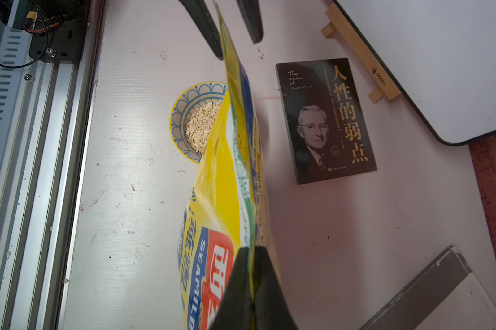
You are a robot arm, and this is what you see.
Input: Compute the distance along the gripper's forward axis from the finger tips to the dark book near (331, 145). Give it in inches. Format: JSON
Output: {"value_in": 10.3}
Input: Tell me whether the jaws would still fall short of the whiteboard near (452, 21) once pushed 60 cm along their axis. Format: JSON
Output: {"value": false}
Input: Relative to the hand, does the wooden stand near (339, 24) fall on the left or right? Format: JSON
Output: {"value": "right"}
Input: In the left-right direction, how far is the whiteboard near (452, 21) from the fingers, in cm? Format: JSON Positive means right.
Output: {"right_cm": 28.4}
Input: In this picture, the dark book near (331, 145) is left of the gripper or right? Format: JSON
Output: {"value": "right"}
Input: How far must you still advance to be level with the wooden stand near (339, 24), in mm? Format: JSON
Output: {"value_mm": 365}
